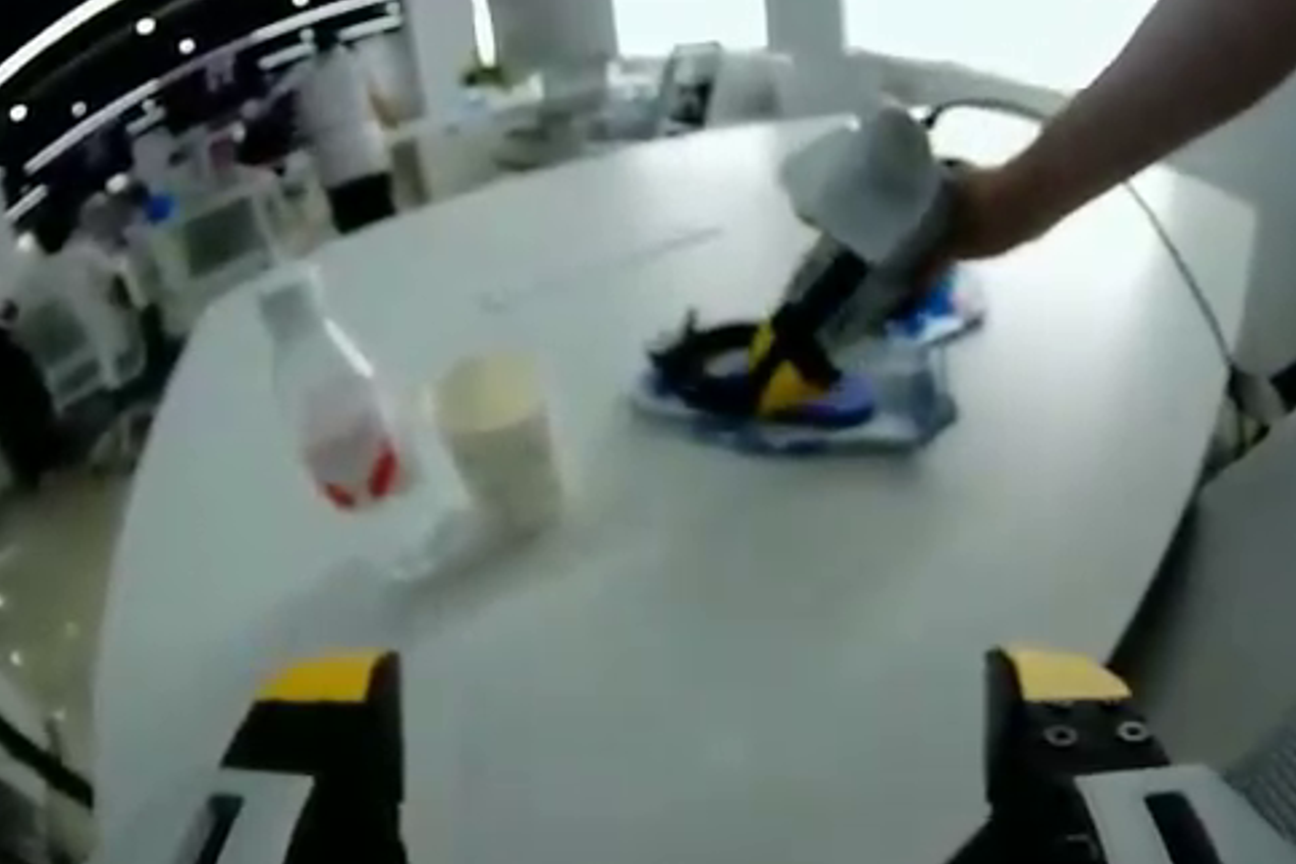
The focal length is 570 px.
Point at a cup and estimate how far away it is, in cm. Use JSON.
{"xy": [492, 406], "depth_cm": 29.8}
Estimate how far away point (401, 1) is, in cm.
364.0
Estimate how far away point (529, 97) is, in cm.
281.0
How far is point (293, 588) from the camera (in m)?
0.280
